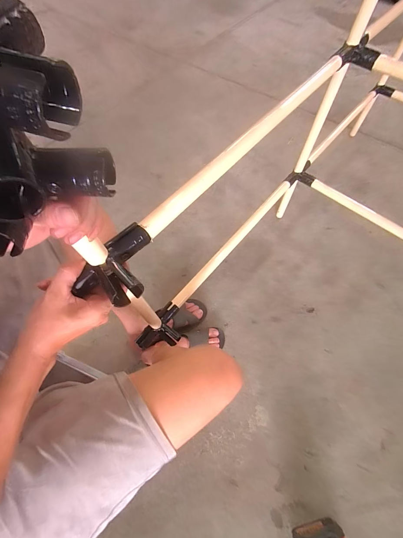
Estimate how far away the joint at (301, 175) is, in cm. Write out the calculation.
Endpoints: (284, 179), (315, 179)
True size ≈ 10.1 cm
Size in the image = 315 - 284 = 31 px
Focal length ≈ 260 px
Distance from the camera = focal length · true size / size in the image = 260 · 10.1 / 31 = 84.7 cm
